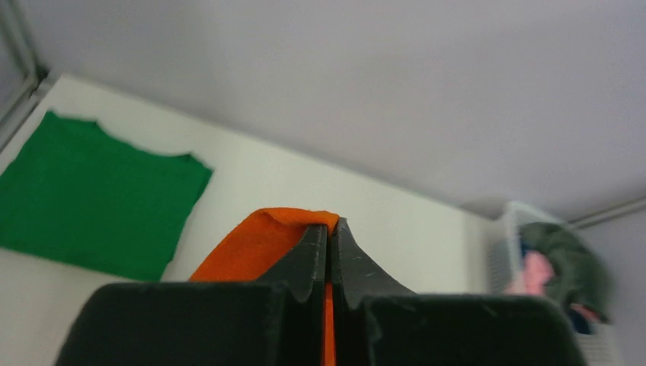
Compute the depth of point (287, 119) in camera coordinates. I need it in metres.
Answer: 0.633 m.
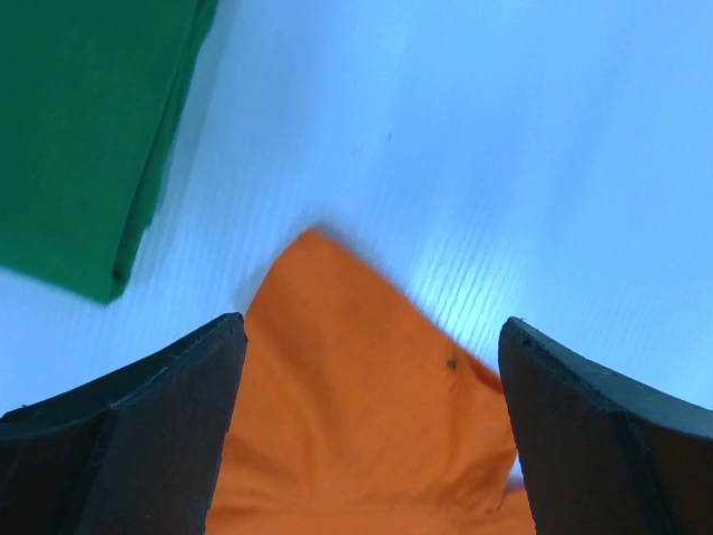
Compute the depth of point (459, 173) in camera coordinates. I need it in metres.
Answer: 0.231 m.
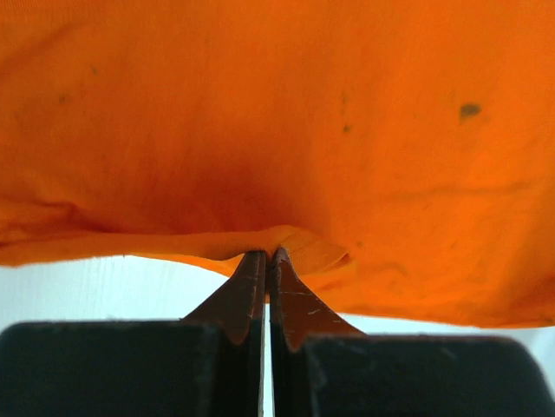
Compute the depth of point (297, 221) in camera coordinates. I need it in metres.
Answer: 0.272 m.
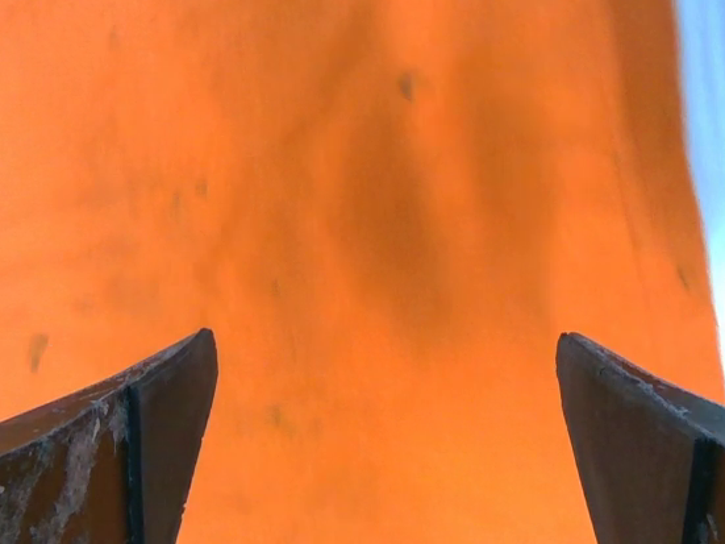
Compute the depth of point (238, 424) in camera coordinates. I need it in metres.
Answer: 0.209 m.
